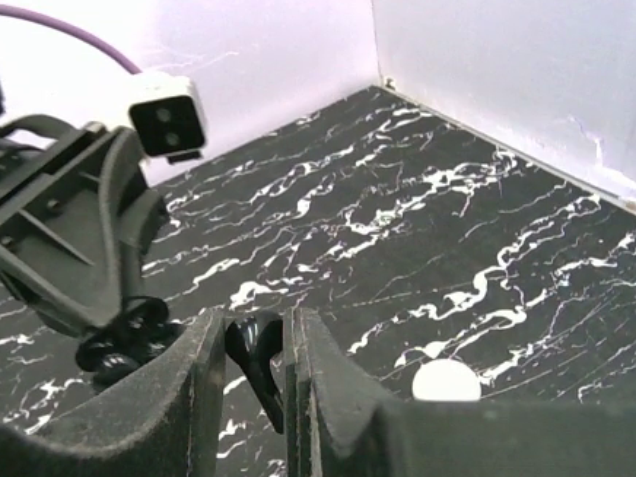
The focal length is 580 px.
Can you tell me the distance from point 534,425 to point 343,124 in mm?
768

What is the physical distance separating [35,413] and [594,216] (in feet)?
1.807

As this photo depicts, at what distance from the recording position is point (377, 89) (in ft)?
2.775

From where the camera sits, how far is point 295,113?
822mm

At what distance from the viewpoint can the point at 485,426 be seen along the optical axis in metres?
0.033

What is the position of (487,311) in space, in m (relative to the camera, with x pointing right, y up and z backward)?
(0.145, -0.063, -0.499)

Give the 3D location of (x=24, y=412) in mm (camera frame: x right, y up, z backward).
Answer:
(-260, -153, -487)

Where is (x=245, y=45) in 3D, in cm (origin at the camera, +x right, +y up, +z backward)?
(-9.5, 25.2, -75.2)

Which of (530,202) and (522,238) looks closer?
(522,238)

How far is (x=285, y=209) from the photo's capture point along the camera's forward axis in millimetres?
657

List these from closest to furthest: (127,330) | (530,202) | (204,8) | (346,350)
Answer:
1. (127,330)
2. (346,350)
3. (530,202)
4. (204,8)

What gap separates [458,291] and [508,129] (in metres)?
0.268

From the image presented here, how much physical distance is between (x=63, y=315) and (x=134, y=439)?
218 millimetres

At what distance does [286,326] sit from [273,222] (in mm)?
509

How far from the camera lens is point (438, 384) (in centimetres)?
43.2

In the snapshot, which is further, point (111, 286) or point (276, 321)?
point (111, 286)

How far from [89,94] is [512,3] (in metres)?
0.489

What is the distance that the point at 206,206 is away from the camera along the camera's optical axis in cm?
68.4

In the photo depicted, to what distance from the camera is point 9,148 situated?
0.317 metres

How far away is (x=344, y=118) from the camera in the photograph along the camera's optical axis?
79.3cm

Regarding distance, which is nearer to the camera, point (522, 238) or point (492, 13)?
point (522, 238)

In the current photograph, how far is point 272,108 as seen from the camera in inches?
32.02

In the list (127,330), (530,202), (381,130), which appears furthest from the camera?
(381,130)
